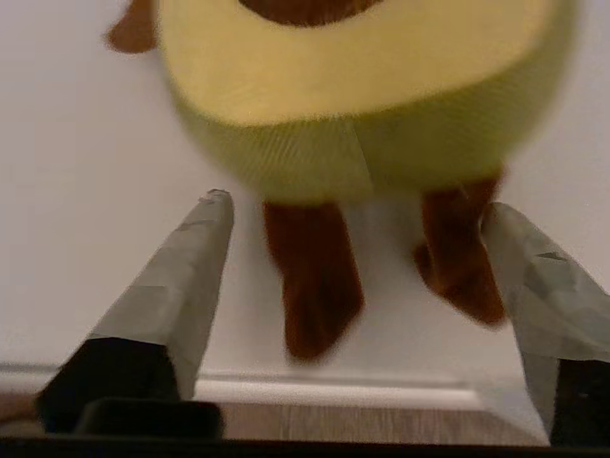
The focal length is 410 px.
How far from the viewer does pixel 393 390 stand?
0.586ft

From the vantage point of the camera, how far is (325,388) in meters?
0.191

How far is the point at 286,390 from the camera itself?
194 mm

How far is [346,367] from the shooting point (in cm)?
18.3

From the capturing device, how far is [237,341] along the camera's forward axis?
0.643 ft

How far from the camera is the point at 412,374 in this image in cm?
17.6
